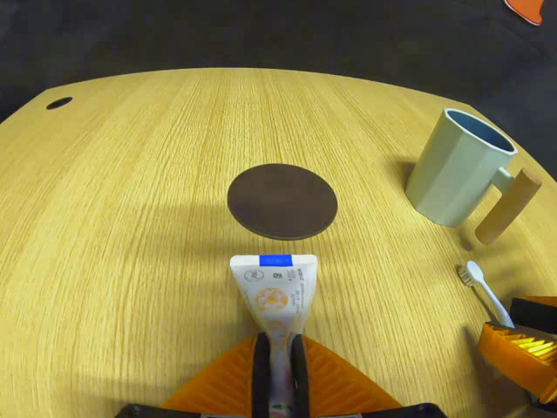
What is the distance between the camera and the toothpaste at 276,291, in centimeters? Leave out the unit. 12.8
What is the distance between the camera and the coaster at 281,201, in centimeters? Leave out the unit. 22.1
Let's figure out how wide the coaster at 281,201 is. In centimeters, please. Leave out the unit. 8.9
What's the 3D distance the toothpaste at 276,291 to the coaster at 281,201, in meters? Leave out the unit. 0.109
